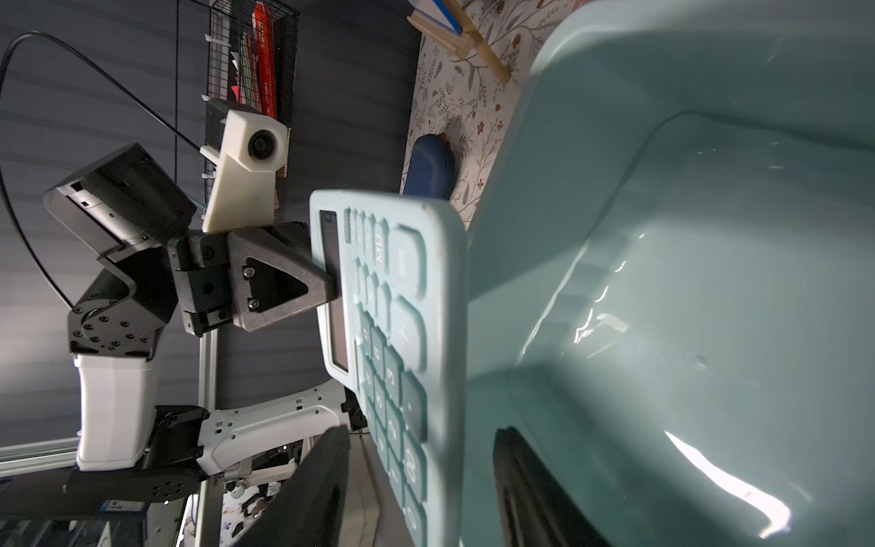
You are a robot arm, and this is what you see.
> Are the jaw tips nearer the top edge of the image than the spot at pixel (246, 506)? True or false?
True.
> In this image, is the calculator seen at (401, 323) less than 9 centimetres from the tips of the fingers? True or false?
True.
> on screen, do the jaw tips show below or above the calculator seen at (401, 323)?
Below.
